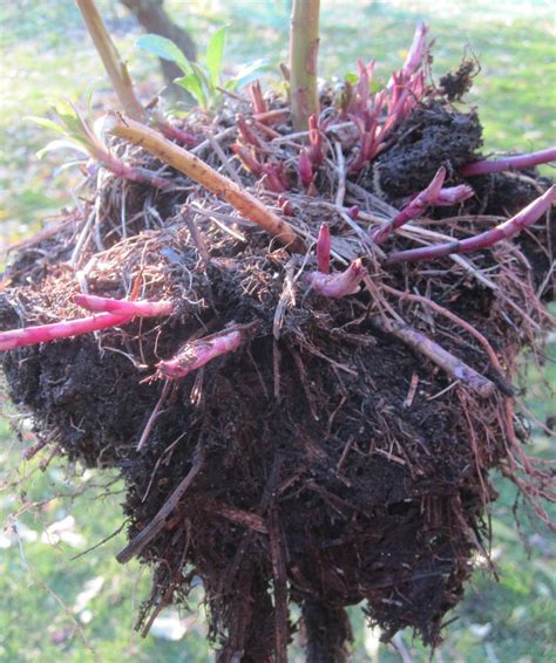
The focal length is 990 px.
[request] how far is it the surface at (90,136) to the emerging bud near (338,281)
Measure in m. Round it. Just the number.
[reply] 0.15
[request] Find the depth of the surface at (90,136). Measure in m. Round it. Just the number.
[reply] 0.44
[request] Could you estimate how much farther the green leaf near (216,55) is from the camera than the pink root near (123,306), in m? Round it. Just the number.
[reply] 0.14
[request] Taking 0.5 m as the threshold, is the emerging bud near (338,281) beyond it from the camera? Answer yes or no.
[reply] no
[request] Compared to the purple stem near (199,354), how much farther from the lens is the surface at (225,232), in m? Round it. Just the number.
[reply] 0.06
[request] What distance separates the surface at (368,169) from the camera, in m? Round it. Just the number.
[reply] 0.44
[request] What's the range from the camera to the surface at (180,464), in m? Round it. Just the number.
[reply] 0.37
